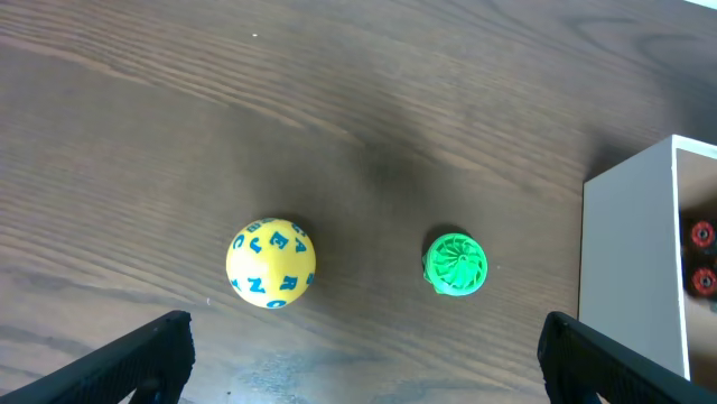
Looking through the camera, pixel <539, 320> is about 32.1 cm away.
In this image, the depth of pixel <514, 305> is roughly 32.3 cm.
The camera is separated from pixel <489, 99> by 39.4 cm.
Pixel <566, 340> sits 8.6 cm from the camera.
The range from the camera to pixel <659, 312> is 26.0 cm.
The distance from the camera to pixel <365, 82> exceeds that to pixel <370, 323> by 7.9 cm.
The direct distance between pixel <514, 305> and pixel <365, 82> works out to 26.2 cm.
